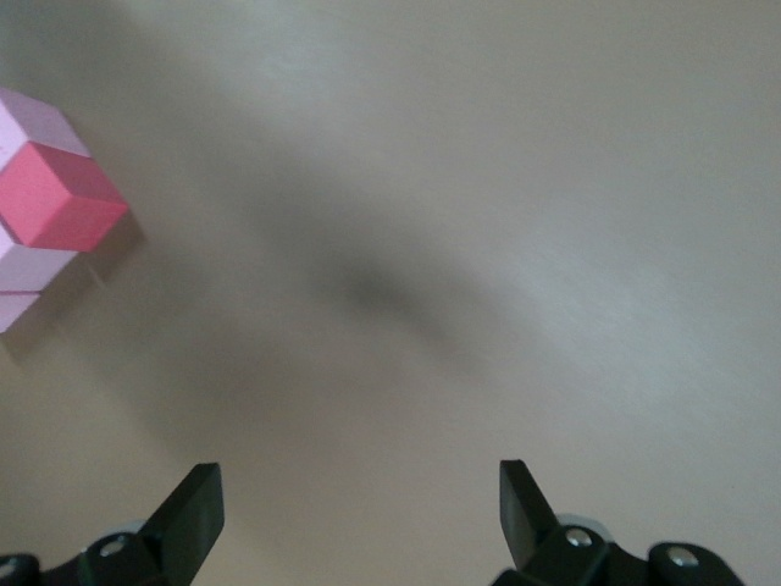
- Lateral offset, tool tip to the pink block seen at (x=15, y=304)?
A: right by 0.330 m
B: left by 0.330 m
- B
- Point the gripper at the pink block seen at (x=15, y=304): going by the camera picture, up or down?
A: up
B: down
- A
- How far does the hand need to go straight ahead to be even with the pink block seen at (x=15, y=304)?
A: 0.071 m
B: 0.137 m
C: 0.268 m
D: 0.036 m
- C
